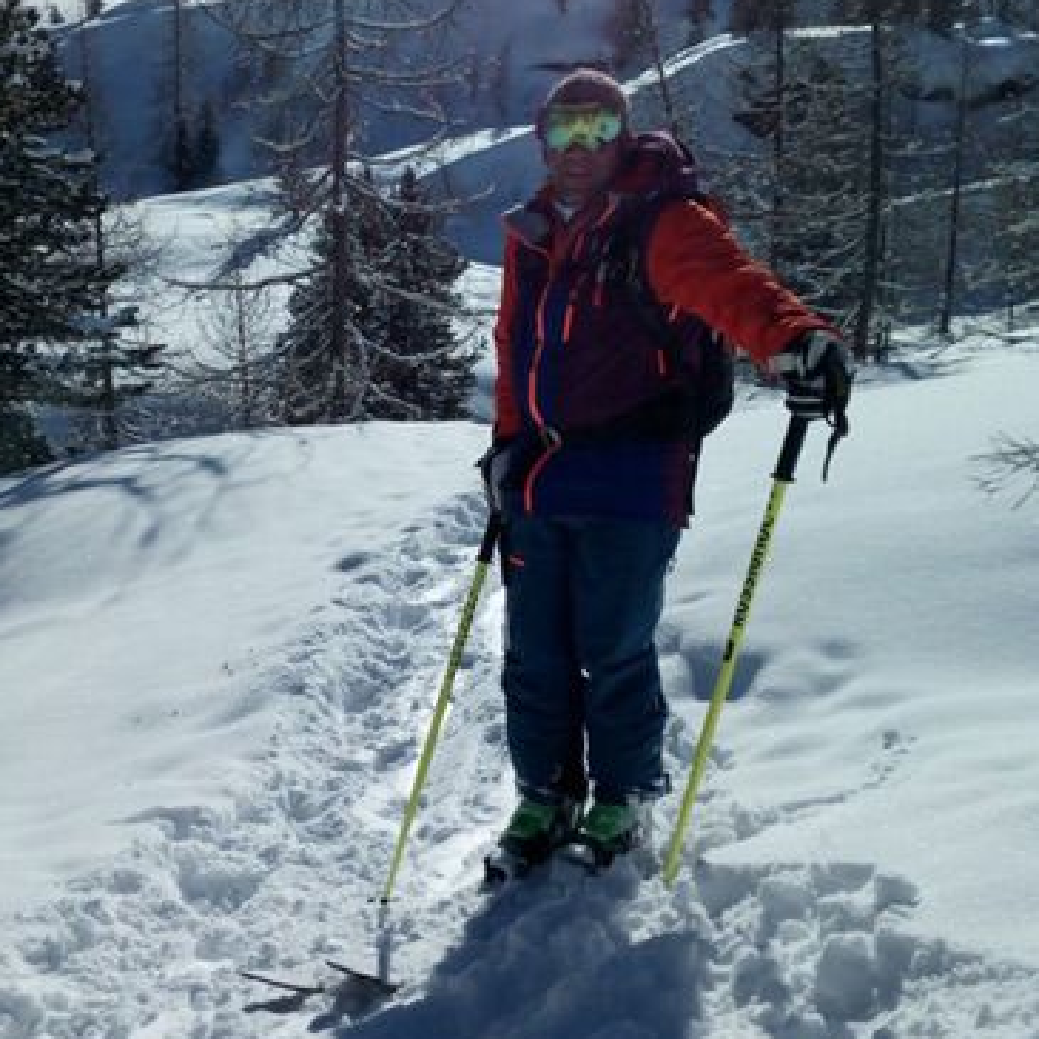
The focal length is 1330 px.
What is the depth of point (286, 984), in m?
3.689
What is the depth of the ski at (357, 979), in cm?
359.6
